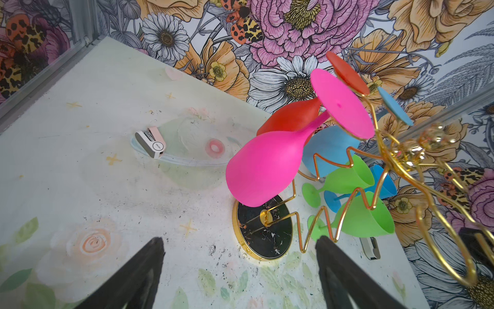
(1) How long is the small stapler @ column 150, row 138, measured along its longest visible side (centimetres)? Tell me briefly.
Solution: About 6.1 cm, I think.
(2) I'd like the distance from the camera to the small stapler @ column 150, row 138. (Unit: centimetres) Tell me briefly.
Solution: 35.9 cm from the camera.
